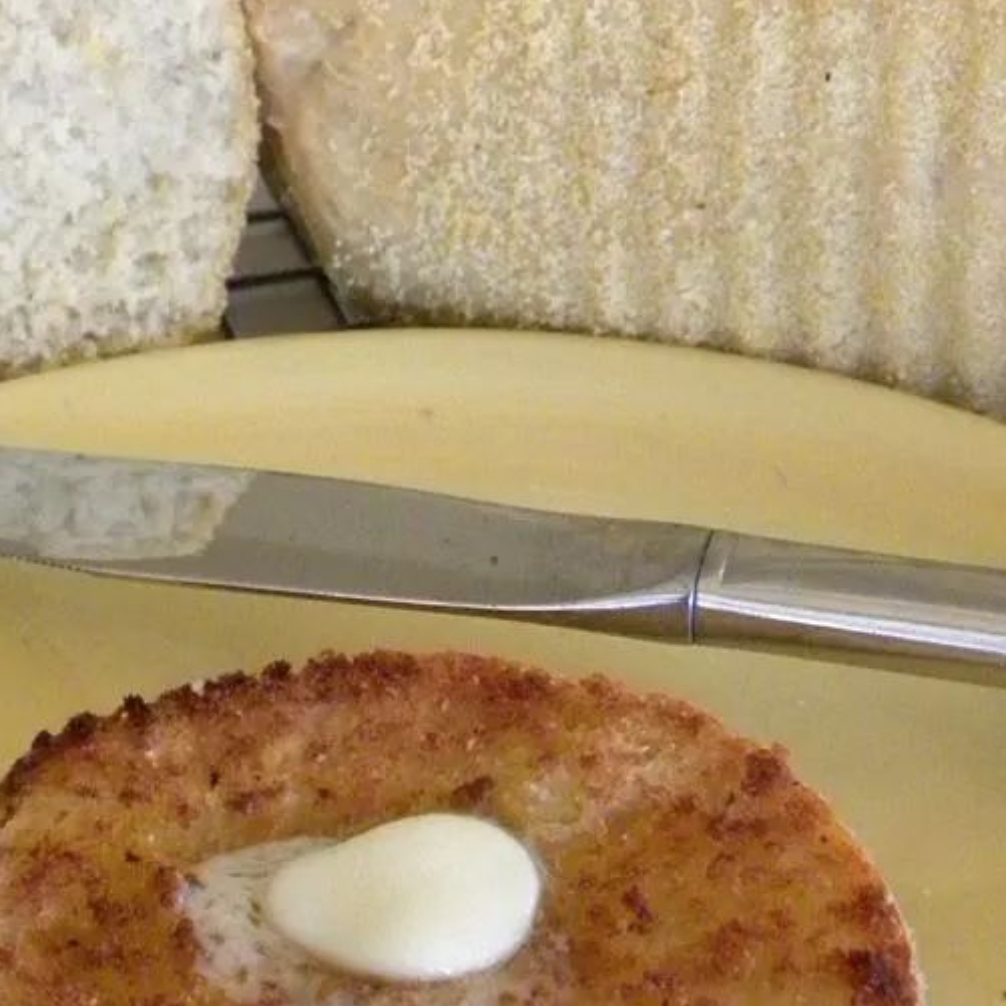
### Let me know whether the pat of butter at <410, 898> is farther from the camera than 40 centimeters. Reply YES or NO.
NO.

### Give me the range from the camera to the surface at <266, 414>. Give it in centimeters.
Maybe 37.9 centimeters.

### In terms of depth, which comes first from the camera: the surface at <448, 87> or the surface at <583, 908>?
The nearer one is the surface at <583, 908>.

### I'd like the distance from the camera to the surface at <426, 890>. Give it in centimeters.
Around 30.1 centimeters.

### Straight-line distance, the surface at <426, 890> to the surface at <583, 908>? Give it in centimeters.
That's roughly 1.4 centimeters.

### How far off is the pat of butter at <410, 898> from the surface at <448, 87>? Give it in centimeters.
Looks like 10.7 centimeters.

